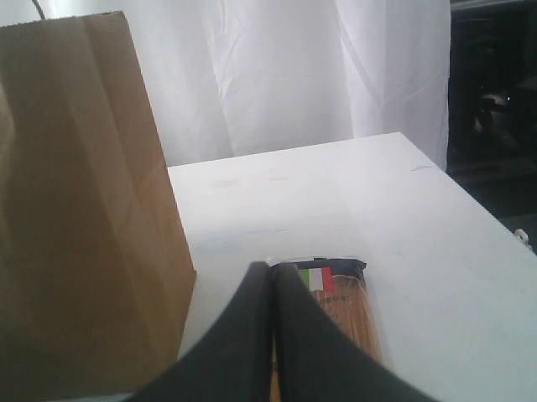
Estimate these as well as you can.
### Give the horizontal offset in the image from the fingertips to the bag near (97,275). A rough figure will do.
Should be 0.11 metres to the left.

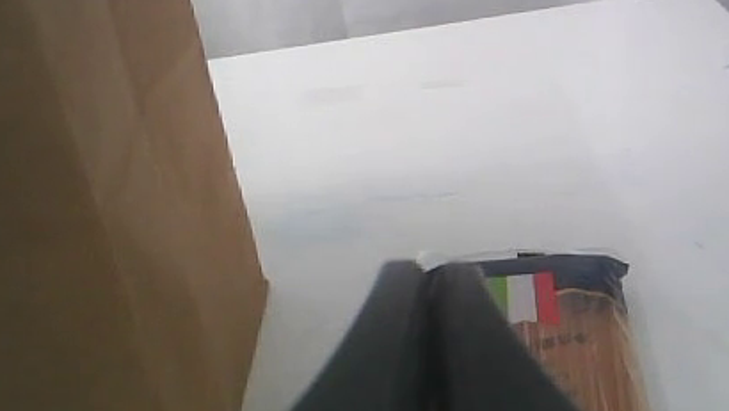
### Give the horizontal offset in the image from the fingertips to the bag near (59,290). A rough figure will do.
Should be 0.11 metres to the left.

